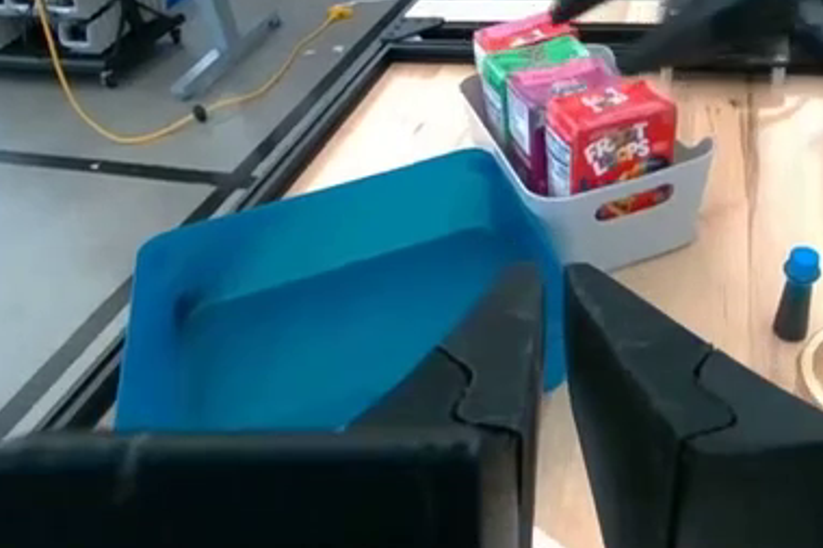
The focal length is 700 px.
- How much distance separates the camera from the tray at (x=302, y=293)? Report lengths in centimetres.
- Depth: 51.9cm.
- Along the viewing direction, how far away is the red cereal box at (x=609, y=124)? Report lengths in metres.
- 0.431m, roughly.
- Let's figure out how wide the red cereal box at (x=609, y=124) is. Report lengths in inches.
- I'd put it at 3.3in.
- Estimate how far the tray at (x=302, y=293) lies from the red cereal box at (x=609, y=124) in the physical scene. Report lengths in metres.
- Just about 0.258m.
